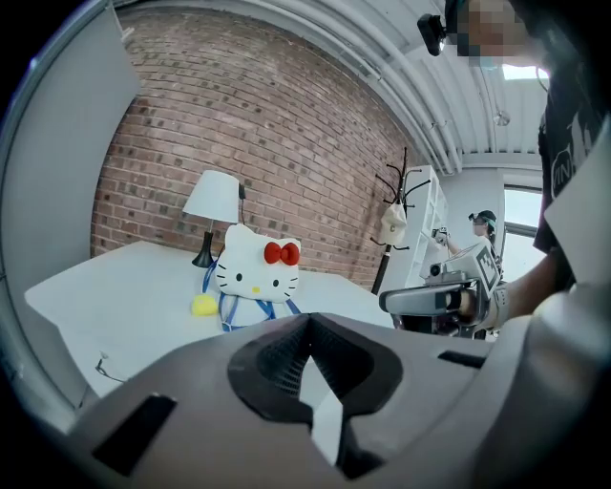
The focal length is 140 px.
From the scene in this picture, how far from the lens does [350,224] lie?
106.2 centimetres

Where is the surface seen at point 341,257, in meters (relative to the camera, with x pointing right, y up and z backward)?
(0.265, -0.105, -1.076)

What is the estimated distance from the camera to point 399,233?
849 millimetres

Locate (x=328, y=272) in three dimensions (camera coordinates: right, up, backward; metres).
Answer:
(0.166, -0.216, -1.048)

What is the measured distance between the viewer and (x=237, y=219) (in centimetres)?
53.8

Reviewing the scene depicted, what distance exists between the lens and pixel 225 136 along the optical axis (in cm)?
57.4

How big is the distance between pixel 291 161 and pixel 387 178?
3.118 ft

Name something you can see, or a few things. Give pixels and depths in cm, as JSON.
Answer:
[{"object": "coat rack", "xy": [384, 267], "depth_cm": 92.5}]

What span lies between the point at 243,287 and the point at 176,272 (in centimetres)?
26.7

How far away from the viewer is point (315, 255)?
0.961 meters

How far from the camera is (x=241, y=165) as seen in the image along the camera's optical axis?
64.5 centimetres

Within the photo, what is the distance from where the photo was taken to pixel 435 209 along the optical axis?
1152mm

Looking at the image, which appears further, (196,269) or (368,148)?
(368,148)

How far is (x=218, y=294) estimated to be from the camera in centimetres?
36.5

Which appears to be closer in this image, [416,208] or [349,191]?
[349,191]

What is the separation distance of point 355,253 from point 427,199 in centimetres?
82.6

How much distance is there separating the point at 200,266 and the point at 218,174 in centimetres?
35.6

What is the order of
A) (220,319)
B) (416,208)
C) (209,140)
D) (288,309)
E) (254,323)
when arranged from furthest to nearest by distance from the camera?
(416,208), (209,140), (288,309), (254,323), (220,319)
